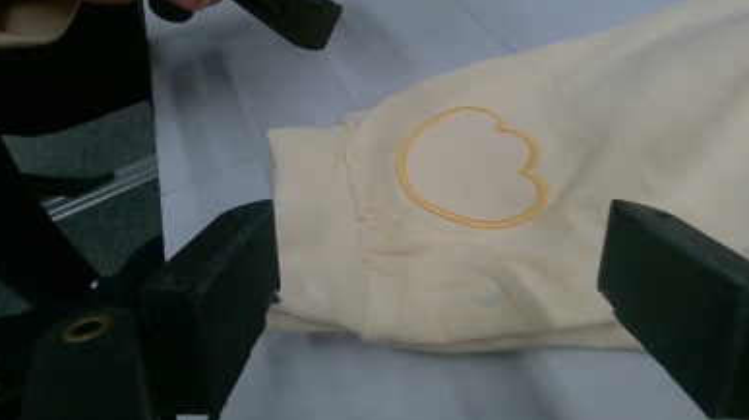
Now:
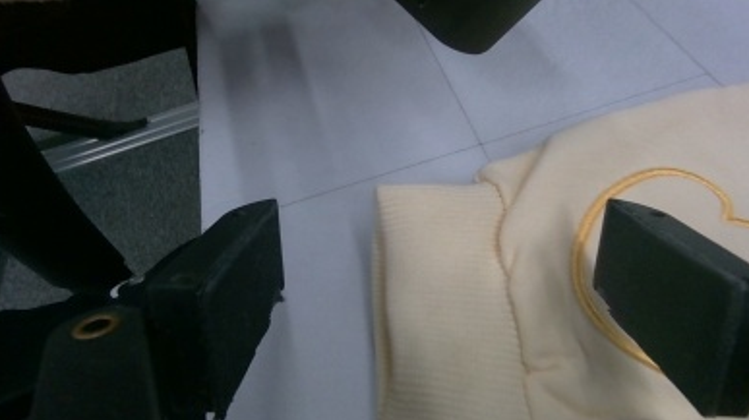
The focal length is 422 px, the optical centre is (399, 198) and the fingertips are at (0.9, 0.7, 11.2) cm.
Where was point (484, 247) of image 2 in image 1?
[336, 157]
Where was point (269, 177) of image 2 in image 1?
[209, 156]
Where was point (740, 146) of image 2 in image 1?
[510, 87]
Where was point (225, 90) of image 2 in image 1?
[174, 102]
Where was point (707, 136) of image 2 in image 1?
[490, 83]
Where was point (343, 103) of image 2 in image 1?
[262, 100]
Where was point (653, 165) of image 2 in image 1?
[453, 104]
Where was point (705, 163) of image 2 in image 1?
[487, 100]
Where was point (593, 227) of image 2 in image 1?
[411, 145]
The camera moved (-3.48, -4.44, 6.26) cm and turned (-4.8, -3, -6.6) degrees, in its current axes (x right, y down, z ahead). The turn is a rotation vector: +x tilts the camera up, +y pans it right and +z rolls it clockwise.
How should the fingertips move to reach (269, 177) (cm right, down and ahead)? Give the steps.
Match in image 1: (209, 156)
Lens distortion: small
Without the rotation = (209, 156) rotated by (4.8, 3, 6.6) degrees = (241, 101)
Disparity in y = 101 − 177 = -76 px
Pixels from centre = 101 − 198 = -97 px
Depth = (focal length × move down − pixels from centre × move ahead) / disparity = (422 × (-4.44) − (-97) × 6.26) / (-76) = (-1873.68 − (-607.22)) / (-76) = -1266.46 / (-76) = 16.7 cm
Right of the camera = (x − centre x) × depth / focal length = (269 − 399) × 16.7 / 422 = -5.1 cm
Down from the camera = (y − centre y) × depth / focal length = (177 − 198) × 16.7 / 422 = -0.8 cm
Offset = (right, down, depth) − fingertips = (-5.1, -0.8, 16.7) − (0.9, 0.7, 11.2) = (-6.0, -1.5, 5.5) cm
Between the fingers? no
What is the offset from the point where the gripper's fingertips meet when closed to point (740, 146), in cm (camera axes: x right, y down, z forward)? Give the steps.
Match in image 1: (510, 87)
Lens distortion: small
Without the rotation = (510, 87) rotated by (4.8, 3, 6.6) degrees = (552, 62)
Disparity in x = 552 − 740 = -188 px
Pixels from centre = 552 − 399 = 153 px
Depth = (focal length × move right − pixels from centre × move ahead) / disparity = (422 × (-3.48) − 153 × 6.26) / (-188) = (-1468.56 − 957.78) / (-188) = -2426.34 / (-188) = 12.9 cm
Right of the camera = (x − centre x) × depth / focal length = (740 − 399) × 12.9 / 422 = 10.4 cm
Down from the camera = (y − centre y) × depth / focal length = (146 − 198) × 12.9 / 422 = -1.6 cm
Offset = (right, down, depth) − fingertips = (10.4, -1.6, 12.9) − (0.9, 0.7, 11.2) = (9.5, -2.3, 1.7) cm
Between the fingers? no
